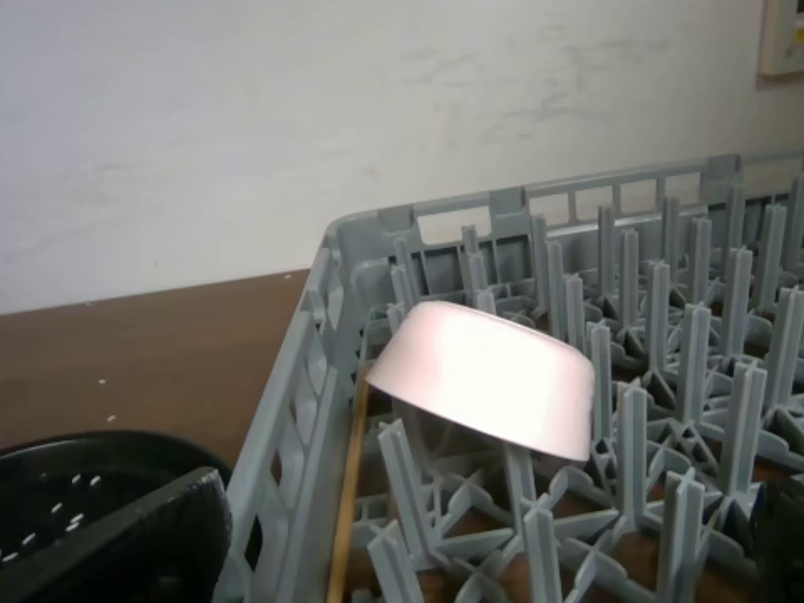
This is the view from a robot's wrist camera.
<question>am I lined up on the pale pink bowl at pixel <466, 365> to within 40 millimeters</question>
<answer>No</answer>
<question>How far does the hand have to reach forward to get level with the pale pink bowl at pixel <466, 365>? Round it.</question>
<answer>Roughly 13 centimeters.</answer>
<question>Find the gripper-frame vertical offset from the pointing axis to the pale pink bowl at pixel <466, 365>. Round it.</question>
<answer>5 centimeters down.</answer>
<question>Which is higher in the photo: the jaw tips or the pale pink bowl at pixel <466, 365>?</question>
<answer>The pale pink bowl at pixel <466, 365>.</answer>
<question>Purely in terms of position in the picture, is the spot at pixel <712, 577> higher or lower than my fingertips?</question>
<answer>Lower.</answer>
